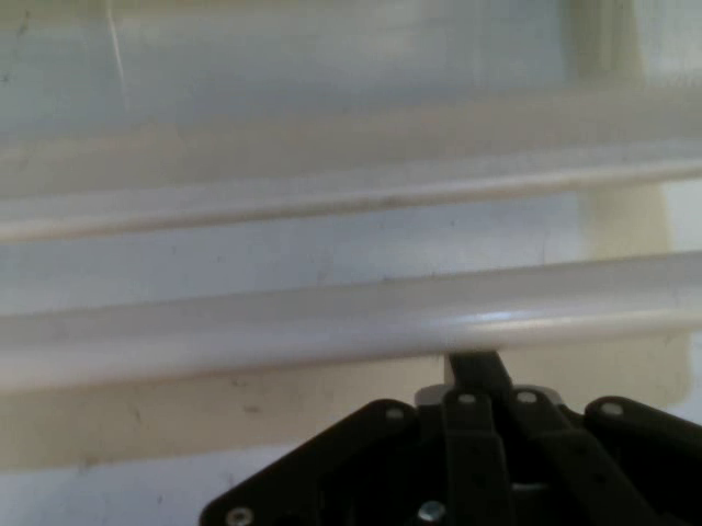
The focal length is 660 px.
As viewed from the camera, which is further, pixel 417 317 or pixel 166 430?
pixel 166 430

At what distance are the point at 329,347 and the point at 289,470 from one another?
0.061 meters

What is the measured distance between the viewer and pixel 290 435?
0.958 ft

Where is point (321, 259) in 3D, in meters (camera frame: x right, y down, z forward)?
(-0.014, -0.001, 0.315)

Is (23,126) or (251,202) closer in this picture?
(251,202)

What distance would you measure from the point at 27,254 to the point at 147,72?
110mm

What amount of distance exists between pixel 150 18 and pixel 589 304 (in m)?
0.285

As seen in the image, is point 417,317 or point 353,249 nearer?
point 417,317

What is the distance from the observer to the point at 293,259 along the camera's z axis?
0.315 metres

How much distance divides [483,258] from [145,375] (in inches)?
7.19

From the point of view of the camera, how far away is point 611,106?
0.159 m

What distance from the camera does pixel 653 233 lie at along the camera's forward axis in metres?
0.313

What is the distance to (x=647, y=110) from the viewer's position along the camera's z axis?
15.6 centimetres

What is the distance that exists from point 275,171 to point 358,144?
2.0 cm

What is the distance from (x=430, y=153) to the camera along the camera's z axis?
0.149 meters

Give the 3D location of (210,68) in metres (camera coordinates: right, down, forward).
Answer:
(-0.074, -0.101, 0.347)

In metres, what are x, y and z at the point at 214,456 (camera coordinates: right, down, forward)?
(-0.060, 0.085, 0.290)

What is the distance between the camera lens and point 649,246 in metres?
0.311

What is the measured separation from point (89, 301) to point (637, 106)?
0.251 m

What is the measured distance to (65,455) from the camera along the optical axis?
0.957 ft

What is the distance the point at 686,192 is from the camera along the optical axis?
0.318 m
